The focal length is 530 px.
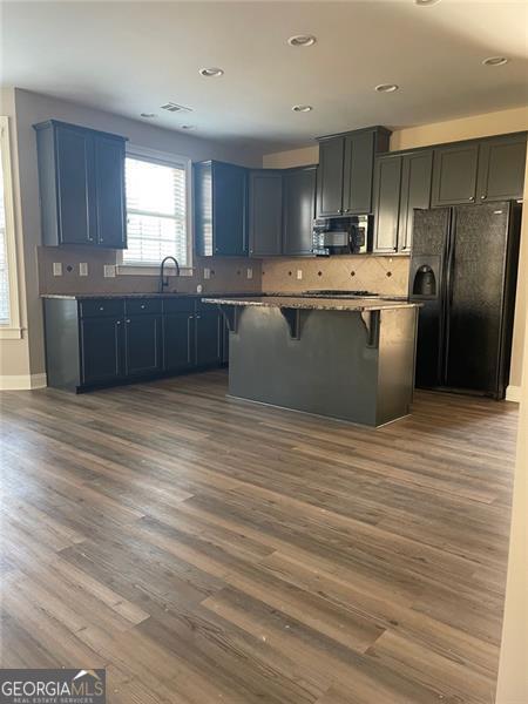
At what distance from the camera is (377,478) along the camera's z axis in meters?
2.99

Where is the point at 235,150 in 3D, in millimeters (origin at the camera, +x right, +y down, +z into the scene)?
(-394, -2756, 7191)

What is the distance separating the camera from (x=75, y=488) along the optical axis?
280 centimetres

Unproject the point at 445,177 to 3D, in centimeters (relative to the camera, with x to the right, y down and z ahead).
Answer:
(188, -181, 544)

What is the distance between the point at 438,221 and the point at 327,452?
9.63 feet

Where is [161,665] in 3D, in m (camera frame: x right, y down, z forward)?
(-0.30, 0.91, 1.53)

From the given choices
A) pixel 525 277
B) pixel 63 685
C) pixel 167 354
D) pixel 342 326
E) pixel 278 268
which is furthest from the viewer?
pixel 278 268

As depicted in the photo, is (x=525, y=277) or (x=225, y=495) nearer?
(x=225, y=495)

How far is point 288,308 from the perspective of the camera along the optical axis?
4195 millimetres

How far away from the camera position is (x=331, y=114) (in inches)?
218

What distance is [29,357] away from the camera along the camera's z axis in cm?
528

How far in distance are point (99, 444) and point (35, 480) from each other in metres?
0.68

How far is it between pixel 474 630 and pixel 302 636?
0.56 meters

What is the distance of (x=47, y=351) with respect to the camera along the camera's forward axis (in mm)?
5359

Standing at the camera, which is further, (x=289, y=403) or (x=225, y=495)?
(x=289, y=403)

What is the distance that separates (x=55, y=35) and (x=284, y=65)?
1.73 m

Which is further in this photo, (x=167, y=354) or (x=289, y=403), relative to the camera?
(x=167, y=354)

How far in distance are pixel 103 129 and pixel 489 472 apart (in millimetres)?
5095

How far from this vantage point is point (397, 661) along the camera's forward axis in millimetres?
1561

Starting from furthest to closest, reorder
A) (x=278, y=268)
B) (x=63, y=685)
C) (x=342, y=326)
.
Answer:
(x=278, y=268)
(x=342, y=326)
(x=63, y=685)

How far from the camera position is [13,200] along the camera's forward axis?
5.08 meters

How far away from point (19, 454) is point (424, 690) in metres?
2.75

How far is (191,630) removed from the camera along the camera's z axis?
5.51 ft
